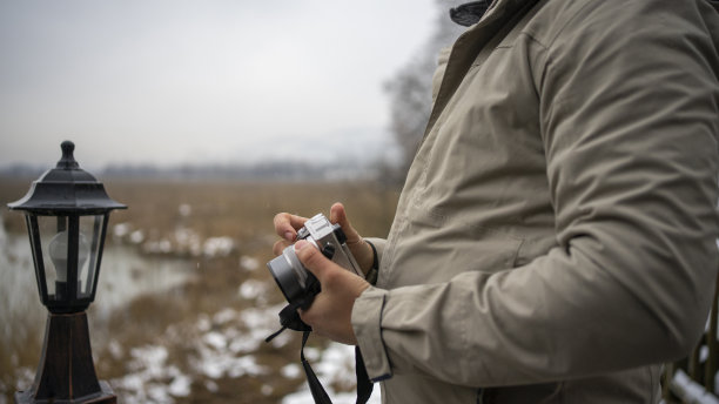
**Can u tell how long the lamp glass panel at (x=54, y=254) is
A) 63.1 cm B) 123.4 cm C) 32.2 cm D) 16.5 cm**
D)

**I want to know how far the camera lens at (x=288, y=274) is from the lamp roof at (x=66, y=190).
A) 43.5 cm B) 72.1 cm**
B)

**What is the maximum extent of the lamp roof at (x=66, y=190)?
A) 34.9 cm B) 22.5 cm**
B)

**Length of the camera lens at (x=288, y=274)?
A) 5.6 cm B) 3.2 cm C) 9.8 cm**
A)

